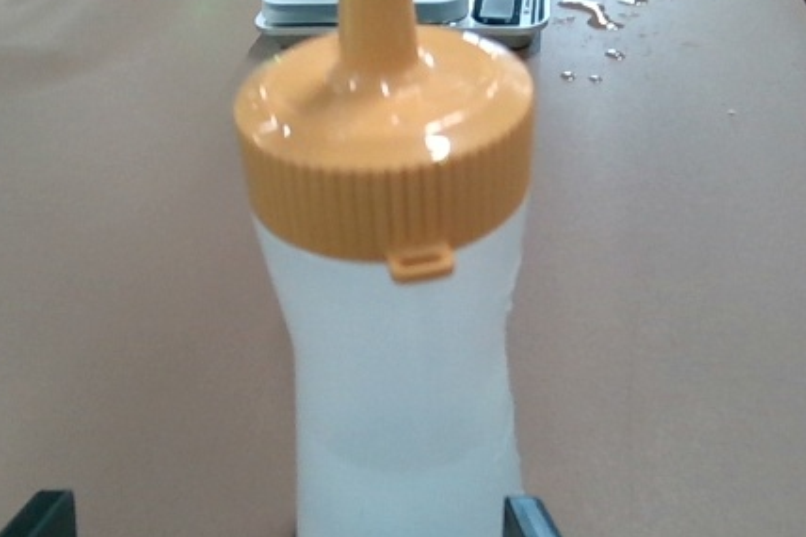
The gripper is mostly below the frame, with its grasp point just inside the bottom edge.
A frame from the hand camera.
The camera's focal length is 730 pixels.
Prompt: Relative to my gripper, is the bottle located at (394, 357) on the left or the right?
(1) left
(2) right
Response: 2

